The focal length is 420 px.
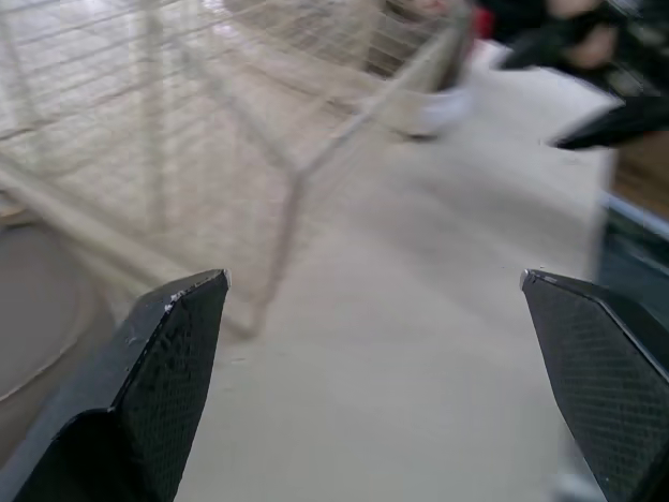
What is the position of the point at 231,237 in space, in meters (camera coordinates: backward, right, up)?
(-0.237, -0.057, 0.008)

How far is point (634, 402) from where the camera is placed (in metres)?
0.06

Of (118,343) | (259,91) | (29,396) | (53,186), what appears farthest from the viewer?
(259,91)

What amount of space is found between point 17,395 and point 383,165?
0.26 metres

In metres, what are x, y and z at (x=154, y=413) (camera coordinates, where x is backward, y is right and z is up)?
(-0.065, -0.027, -0.025)

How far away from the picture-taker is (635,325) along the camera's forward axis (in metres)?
0.07

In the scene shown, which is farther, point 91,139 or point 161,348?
point 91,139

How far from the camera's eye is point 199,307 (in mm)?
83

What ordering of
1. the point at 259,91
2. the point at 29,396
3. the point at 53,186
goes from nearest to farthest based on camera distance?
the point at 29,396, the point at 53,186, the point at 259,91

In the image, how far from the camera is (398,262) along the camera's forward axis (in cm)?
26.0

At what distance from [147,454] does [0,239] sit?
19.3 centimetres

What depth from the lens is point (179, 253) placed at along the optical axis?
22.2cm

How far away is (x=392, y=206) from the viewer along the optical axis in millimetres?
294

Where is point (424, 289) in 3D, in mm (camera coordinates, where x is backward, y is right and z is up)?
(-250, 53, -22)

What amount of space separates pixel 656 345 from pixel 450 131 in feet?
1.13

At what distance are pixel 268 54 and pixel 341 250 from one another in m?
0.22

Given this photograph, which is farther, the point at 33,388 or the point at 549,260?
the point at 549,260

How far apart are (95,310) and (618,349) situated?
19.5 cm

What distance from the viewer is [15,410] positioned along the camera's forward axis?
155 mm

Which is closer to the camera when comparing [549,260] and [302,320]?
[302,320]

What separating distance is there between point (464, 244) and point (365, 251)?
7.6cm

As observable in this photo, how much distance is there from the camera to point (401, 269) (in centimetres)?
25.6

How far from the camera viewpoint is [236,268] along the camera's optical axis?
0.738 feet
